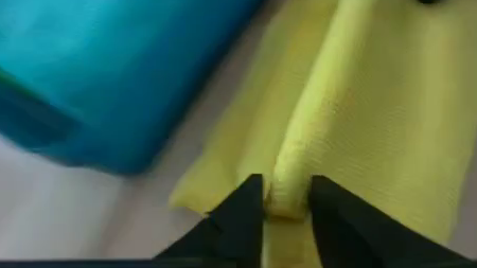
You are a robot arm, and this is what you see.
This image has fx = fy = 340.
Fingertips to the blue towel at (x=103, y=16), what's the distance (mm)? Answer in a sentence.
Measured at the fingertips, my distance to the blue towel at (x=103, y=16) is 108 mm.
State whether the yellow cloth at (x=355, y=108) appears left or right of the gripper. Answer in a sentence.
Compared with the jaws, the yellow cloth at (x=355, y=108) is off to the right.
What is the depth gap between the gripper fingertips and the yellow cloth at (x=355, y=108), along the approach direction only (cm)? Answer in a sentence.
Along where the gripper points, the separation between its tips and the yellow cloth at (x=355, y=108) is 3.3 cm.
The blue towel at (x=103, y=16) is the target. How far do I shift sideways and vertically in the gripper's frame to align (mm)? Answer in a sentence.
The in-plane displacement from the gripper axis to the blue towel at (x=103, y=16) amounts to 76 mm to the left and 51 mm up.
